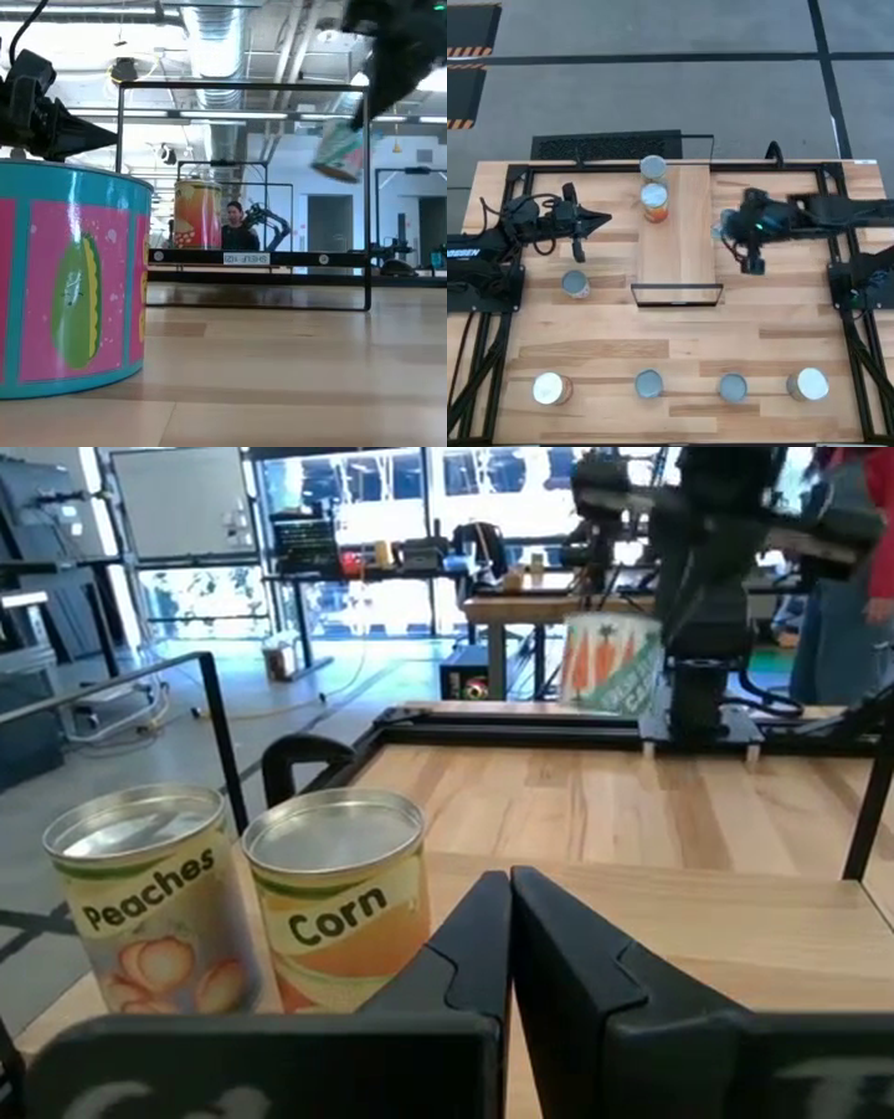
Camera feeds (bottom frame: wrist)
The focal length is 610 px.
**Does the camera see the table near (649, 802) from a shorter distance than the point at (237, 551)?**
yes

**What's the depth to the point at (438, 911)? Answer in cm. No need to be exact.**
about 36 centimeters

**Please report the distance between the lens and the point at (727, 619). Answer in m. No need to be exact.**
about 0.60 meters

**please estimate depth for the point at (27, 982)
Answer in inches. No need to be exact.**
about 64 inches

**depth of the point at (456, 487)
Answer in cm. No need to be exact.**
about 381 centimeters

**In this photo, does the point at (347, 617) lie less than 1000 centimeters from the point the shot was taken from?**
yes

